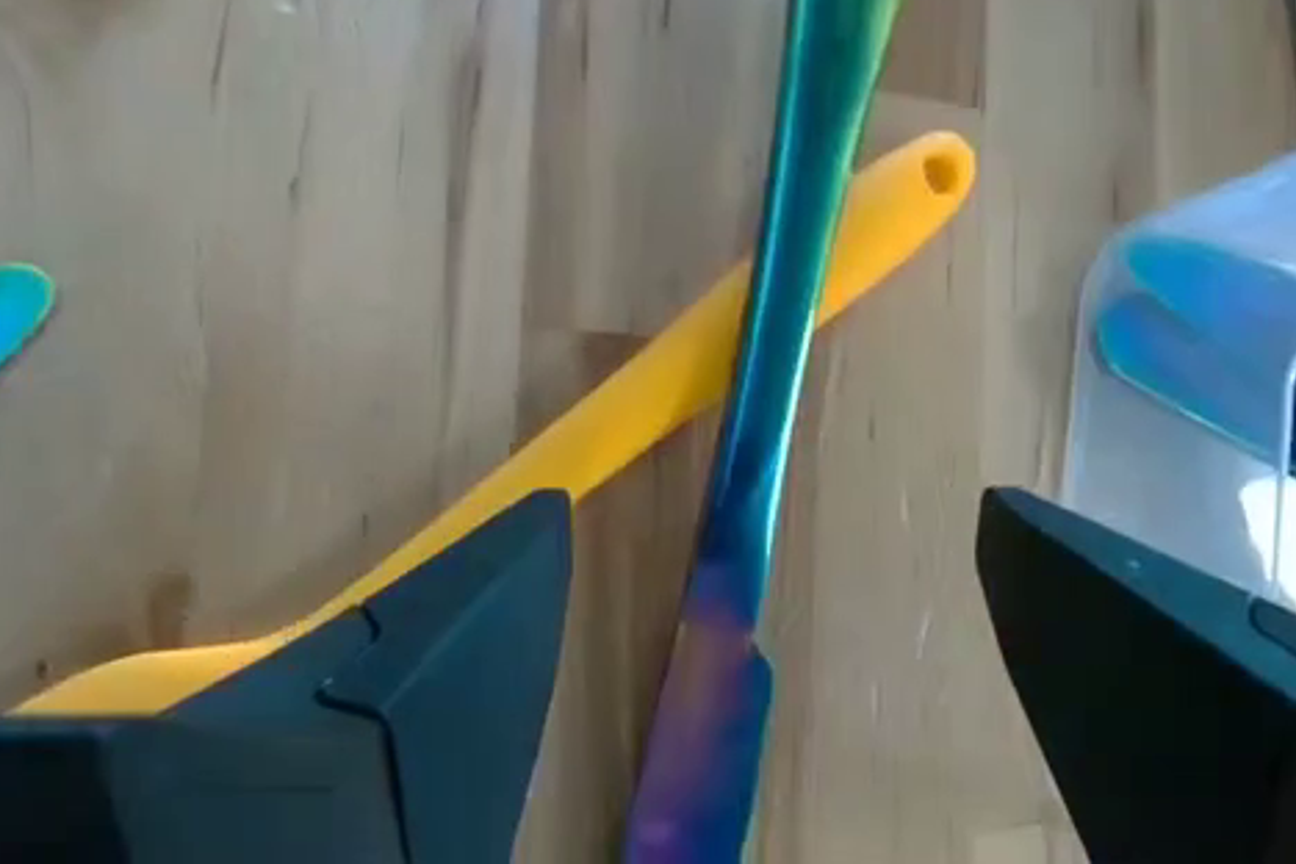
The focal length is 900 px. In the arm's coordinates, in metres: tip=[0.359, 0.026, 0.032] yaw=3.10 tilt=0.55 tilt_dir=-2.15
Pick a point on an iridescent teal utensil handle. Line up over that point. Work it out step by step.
Iridescent teal utensil handle: pixel (702, 757)
Spot straight below the gripper: (697, 504)
Offset right in the image ≈ 0.002 m
Offset up in the image ≈ -0.040 m
Image right, in the arm's axes = (cos(yaw), sin(yaw)) = (cos(3.10), sin(3.10)) = (-0.999, 0.042)
Image up, in the arm's axes = (-sin(yaw), cos(yaw)) = (-0.042, -0.999)
Move = offset right * image right + offset up * image up = 0.002 * (-0.999, 0.042) + (-0.040) * (-0.042, -0.999) = (0.000, 0.040) m
Goal = tip + move = (0.359, 0.026) + (0.000, 0.040) = (0.359, 0.066) m
Length of the move = sqrt(0.000^2 + 0.040^2) = 0.040 m
Lined up before moving (within 0.02 m)? 0.040 >= 0.02, so no
